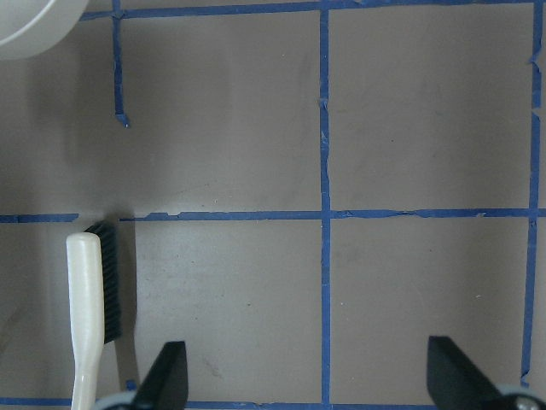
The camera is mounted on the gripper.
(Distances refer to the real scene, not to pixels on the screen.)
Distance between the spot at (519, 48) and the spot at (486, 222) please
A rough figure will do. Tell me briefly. ~20 centimeters
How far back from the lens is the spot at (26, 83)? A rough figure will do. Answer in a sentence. The camera is 47 centimeters from the spot at (26, 83).
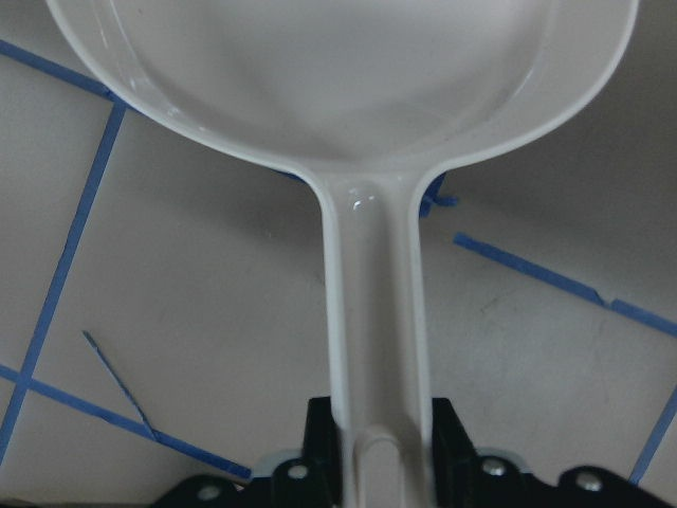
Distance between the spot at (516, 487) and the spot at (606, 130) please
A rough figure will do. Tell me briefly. ~33 centimeters
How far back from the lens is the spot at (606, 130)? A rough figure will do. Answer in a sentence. The camera is 36 centimeters from the spot at (606, 130).
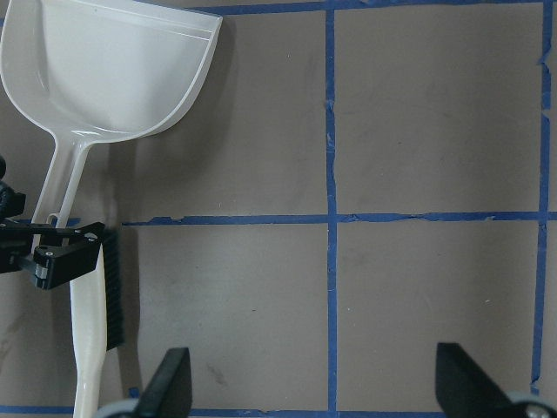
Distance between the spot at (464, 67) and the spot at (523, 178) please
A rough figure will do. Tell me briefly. ~14 centimeters
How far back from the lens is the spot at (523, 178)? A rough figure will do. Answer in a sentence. The camera is 45 centimeters from the spot at (523, 178).
